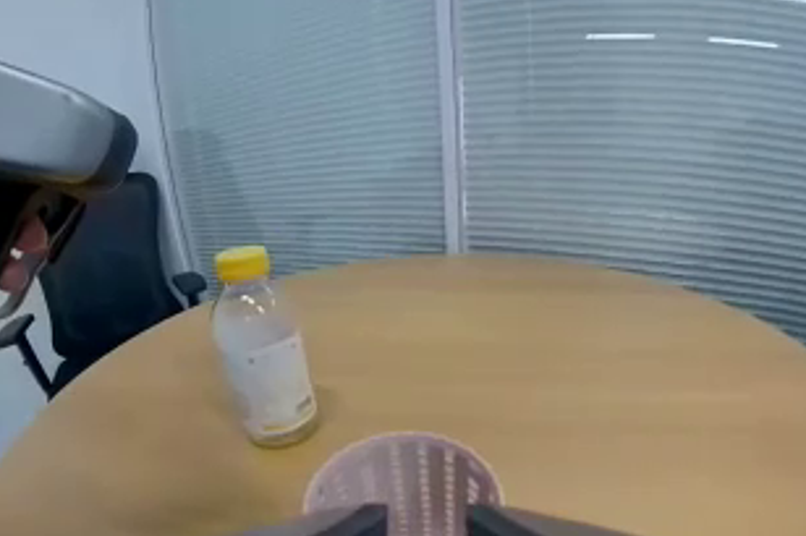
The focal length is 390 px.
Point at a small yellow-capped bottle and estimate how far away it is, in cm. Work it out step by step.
Location: (262, 343)
Opposite edges: (221, 356), (299, 334)
Span in pixels = √((299 − 221)² + (356 − 334)²) = 81 px
True span ≈ 6.6 cm
Depth = focal length × true span ÷ span in pixels = 390 × 6.6 ÷ 81 = 31.8 cm
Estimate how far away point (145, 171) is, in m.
1.274
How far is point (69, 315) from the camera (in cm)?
112.0
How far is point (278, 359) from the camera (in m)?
0.307
